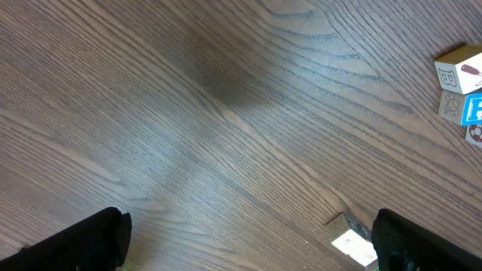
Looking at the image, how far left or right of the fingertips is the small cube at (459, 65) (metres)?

0.185 to the right

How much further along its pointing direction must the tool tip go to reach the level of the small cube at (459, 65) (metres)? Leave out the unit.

0.141

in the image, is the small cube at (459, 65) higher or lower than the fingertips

higher

